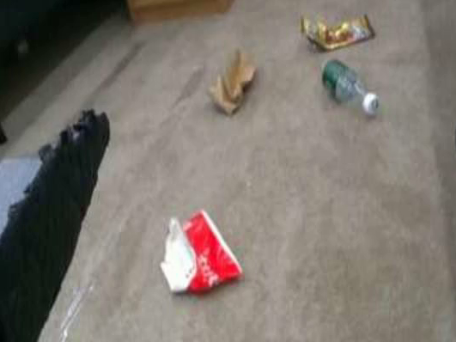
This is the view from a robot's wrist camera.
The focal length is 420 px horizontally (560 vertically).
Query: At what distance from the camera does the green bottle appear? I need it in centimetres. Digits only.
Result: 92.7
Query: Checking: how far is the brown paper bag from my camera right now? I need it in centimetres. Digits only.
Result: 107.3
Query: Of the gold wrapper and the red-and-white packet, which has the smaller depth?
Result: red-and-white packet
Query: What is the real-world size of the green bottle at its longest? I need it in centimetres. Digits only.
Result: 14.8
